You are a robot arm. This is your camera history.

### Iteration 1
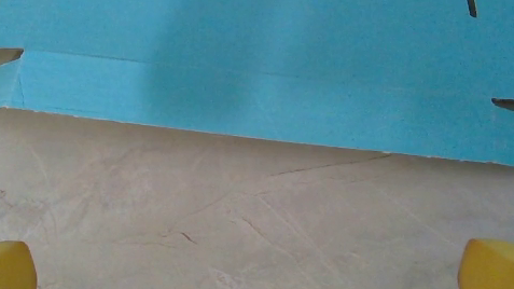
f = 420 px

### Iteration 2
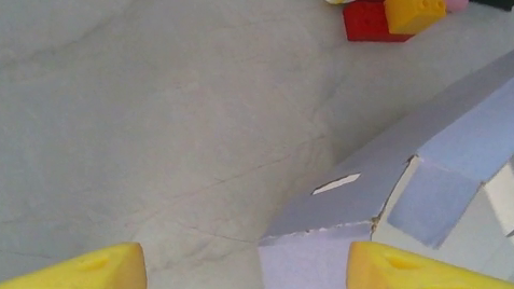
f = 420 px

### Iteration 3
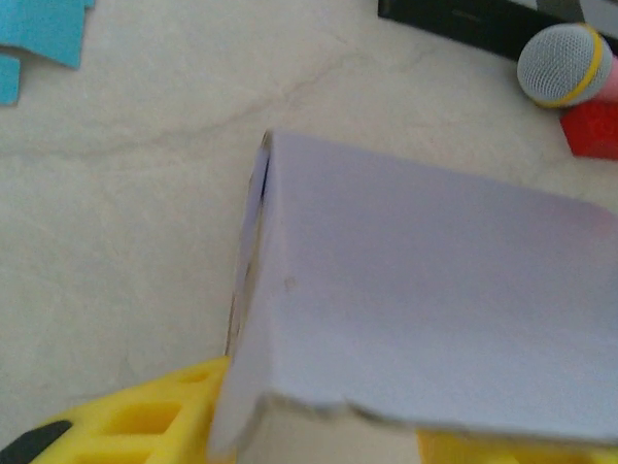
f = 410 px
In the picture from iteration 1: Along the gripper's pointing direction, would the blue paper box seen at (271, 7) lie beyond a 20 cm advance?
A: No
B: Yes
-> A
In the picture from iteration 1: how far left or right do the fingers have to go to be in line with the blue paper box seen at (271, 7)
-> 1.2 cm right.
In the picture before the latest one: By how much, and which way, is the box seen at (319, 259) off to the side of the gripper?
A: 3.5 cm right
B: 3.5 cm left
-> A
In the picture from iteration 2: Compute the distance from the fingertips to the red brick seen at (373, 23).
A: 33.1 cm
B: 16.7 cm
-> A
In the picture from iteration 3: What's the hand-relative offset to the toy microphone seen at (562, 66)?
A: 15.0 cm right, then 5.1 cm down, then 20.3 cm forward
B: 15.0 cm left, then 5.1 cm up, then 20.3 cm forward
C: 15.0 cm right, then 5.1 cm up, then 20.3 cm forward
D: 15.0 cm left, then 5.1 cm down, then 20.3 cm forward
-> C
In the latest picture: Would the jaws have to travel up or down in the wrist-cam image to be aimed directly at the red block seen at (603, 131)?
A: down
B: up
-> B
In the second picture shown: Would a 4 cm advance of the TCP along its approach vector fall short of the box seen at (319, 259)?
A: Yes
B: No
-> A
